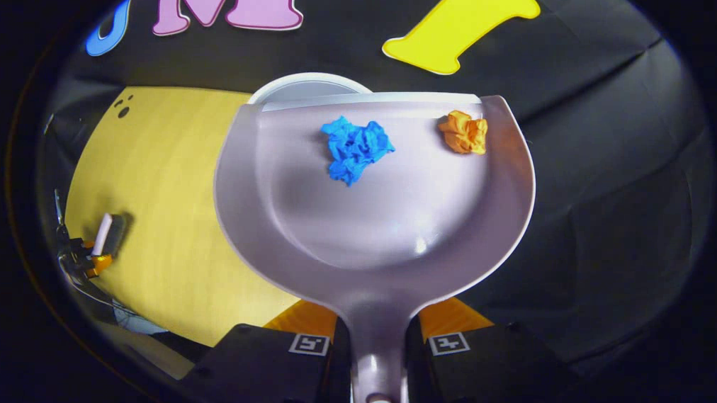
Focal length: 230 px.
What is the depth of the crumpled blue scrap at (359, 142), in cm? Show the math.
Real size: about 4.7 cm
Edge pixels: (329, 160), (384, 129)
Size in the image = sqrt((384 - 329)^2 + (160 - 129)^2) = 63 px
Distance from the camera = focal length * real size / size in the image = 230 * 4.7 / 63 = 17.2 cm
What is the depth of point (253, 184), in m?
0.149
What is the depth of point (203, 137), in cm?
44.5
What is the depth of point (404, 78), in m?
0.415
